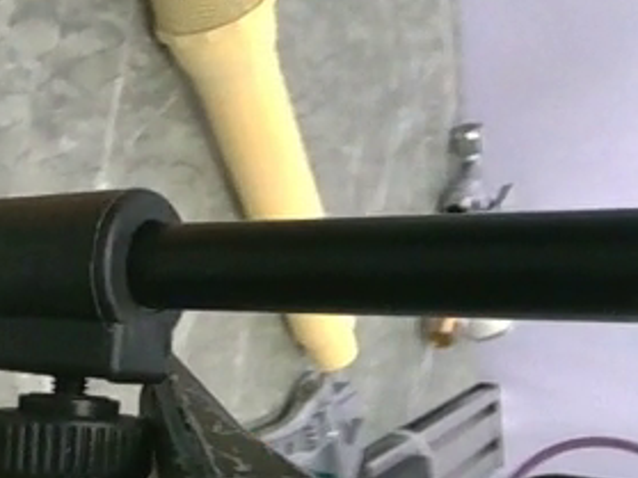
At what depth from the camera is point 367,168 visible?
0.619m

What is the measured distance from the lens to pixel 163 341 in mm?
122

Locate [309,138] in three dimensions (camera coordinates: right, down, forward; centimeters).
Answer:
(-0.7, -5.4, 54.2)

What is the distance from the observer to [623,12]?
79.6 centimetres

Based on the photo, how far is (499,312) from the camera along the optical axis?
10.1 centimetres

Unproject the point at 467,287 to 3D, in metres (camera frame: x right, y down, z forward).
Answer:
(0.014, 0.005, 0.101)

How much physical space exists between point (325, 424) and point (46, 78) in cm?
25.1

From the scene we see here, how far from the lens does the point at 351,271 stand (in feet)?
0.348

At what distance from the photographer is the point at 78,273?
112 mm

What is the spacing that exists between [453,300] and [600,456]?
0.763 m

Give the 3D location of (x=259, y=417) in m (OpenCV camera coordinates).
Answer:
(-0.030, 0.086, 0.483)

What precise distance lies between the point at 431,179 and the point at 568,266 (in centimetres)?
63.2

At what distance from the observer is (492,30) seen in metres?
0.833

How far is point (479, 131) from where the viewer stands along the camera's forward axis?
770 millimetres

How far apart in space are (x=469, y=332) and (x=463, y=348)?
0.085ft

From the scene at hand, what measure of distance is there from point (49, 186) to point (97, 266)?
0.239 metres

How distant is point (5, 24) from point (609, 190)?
57.7 centimetres

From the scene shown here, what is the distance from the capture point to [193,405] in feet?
0.377
